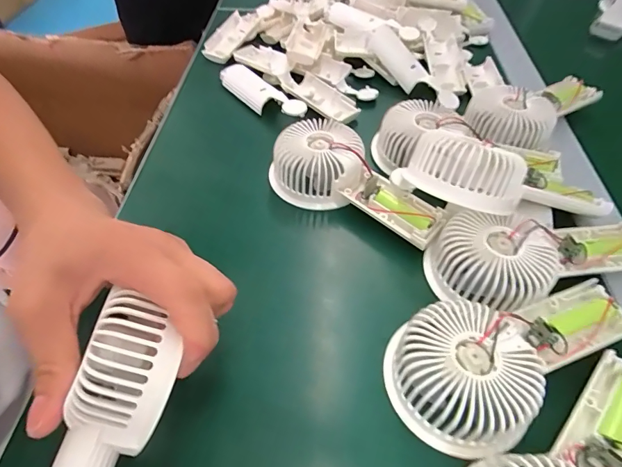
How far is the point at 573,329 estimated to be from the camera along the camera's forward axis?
0.262 metres

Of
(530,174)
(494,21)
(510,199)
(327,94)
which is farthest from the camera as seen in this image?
(494,21)

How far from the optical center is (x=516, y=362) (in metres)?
0.227

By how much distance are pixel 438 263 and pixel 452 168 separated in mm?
72

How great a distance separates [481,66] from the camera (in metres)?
0.487

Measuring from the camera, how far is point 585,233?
31.6cm

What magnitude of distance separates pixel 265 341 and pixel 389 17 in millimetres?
445

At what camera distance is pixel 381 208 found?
330 millimetres

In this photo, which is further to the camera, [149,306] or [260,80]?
[260,80]

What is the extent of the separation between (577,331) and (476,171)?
12.3 cm

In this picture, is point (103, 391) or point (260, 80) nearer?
point (103, 391)

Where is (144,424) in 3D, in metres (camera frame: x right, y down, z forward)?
(-0.078, 0.089, 0.183)

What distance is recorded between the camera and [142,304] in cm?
20.9

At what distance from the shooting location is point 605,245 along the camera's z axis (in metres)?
0.305

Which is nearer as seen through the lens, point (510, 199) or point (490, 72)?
point (510, 199)

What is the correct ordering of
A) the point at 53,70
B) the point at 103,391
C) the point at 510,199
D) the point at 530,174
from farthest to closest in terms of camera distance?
the point at 53,70 > the point at 530,174 > the point at 510,199 > the point at 103,391

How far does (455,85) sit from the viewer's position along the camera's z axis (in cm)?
46.4

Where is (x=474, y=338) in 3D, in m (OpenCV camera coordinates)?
(0.097, 0.063, 0.237)

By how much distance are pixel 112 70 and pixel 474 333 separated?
805 millimetres

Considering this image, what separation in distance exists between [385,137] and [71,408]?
326 millimetres

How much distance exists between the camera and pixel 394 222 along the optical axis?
32.2 centimetres

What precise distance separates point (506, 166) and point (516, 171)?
0.039 feet

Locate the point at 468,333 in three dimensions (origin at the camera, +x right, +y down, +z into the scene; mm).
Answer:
(93, 59, 237)
